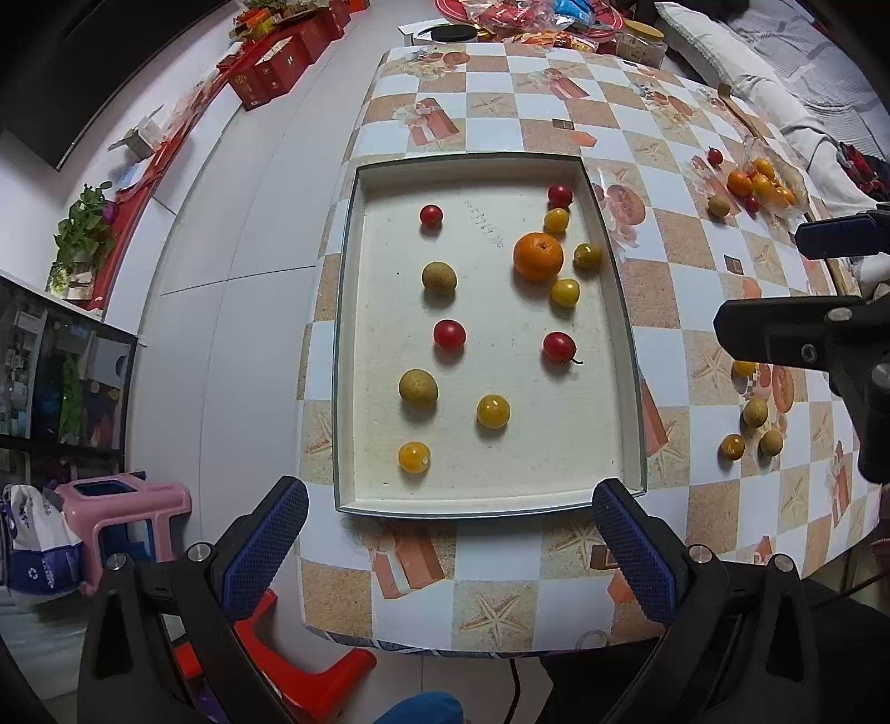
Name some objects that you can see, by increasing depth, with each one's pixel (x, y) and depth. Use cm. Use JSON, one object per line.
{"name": "brown round fruit", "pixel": [415, 386], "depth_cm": 22.7}
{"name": "yellow cherry tomato", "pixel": [414, 457], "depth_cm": 22.7}
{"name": "yellow cherry tomato", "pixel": [493, 411], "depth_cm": 22.8}
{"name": "red cherry tomato", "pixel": [559, 347], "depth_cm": 23.2}
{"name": "yellow cherry tomato", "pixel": [565, 293], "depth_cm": 24.0}
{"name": "red cherry tomato", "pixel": [449, 334], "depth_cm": 24.0}
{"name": "brown round fruit", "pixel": [438, 277], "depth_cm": 24.4}
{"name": "yellow cherry tomato", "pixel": [586, 256], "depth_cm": 24.7}
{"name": "white shallow box", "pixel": [460, 390], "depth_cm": 24.9}
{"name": "yellow cherry tomato", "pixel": [556, 220], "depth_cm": 25.5}
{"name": "red cherry tomato", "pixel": [559, 195], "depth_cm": 26.0}
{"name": "red cherry tomato", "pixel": [430, 215], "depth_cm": 26.6}

